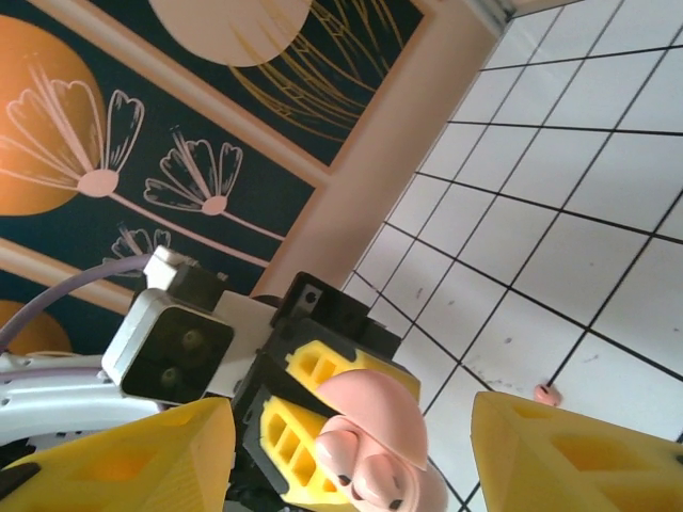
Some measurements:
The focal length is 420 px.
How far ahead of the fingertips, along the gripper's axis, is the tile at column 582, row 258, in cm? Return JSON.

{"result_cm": 30.2}

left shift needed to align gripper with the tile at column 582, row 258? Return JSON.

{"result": false}

